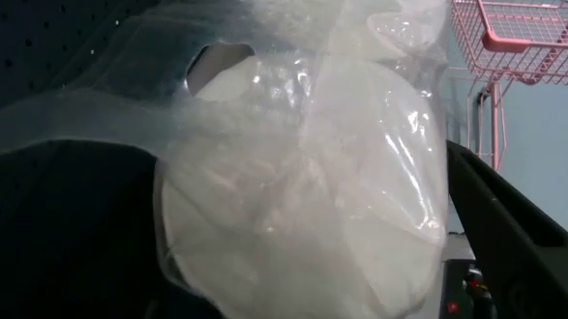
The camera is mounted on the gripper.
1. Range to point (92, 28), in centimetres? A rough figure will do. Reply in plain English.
Seen from the camera, point (92, 28) lies at a depth of 34 centimetres.
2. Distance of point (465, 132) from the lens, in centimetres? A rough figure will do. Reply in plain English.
From the viewpoint of this photo, point (465, 132) is 128 centimetres away.
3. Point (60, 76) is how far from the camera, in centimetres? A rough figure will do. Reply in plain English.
Point (60, 76) is at a depth of 31 centimetres.
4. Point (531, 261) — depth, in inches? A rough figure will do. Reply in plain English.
From the lens, point (531, 261) is about 3 inches away.
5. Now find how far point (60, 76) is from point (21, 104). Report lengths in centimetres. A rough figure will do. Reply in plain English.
The vector from point (21, 104) to point (60, 76) has a length of 5 centimetres.
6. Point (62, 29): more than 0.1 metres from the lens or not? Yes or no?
yes
